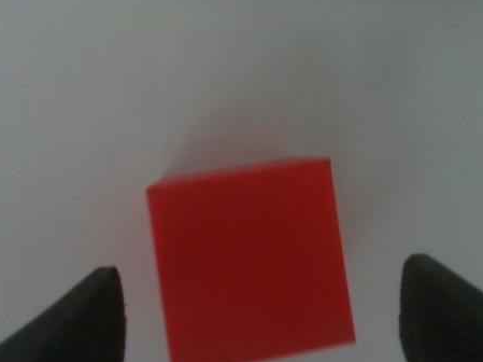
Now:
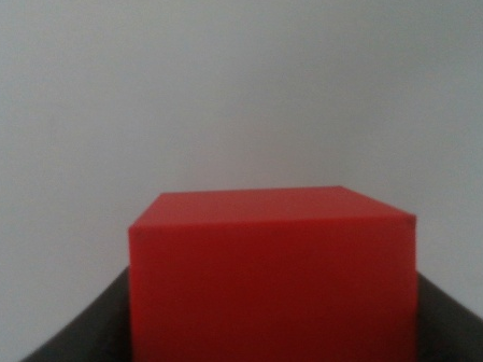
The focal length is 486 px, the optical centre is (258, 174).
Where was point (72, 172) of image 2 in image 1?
[123, 215]
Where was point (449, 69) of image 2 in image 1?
[481, 136]
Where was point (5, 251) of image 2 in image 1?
[52, 289]
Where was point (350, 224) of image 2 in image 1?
moved
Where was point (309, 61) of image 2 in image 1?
[353, 122]
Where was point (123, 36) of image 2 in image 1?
[181, 88]
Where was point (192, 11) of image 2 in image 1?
[247, 69]
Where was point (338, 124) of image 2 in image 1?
[377, 182]
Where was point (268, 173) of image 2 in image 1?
hidden
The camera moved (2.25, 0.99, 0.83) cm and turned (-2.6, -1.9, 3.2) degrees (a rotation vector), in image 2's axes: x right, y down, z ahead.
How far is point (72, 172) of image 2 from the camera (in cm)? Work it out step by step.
Same point in image 1: (123, 215)
Lens distortion: small
Without the rotation = (123, 215) rotated by (2.6, 1.9, -3.2) degrees = (142, 200)
Parallax in x = 142 - 72 = 70 px
Pixels from centre = 142 - 258 = -116 px
Depth = (focal length × move right - pixels from centre × move ahead) / parallax = (486 × 2.25 - (-116) × 0.83) / 70 = (1093.5 - (-96.28)) / 70 = 1189.78 / 70 = 17.0 cm
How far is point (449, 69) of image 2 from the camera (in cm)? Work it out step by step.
Same point in image 1: (481, 136)
Lens distortion: small
Without the rotation = (481, 136) rotated by (2.6, 1.9, -3.2) degrees = (499, 100)
Parallax in x = 499 - 449 = 50 px
Pixels from centre = 499 - 258 = 241 px
Depth = (focal length × move right - pixels from centre × move ahead) / parallax = (486 × 2.25 - 241 × 0.83) / 50 = (1093.5 - 200.03) / 50 = 893.47 / 50 = 17.9 cm
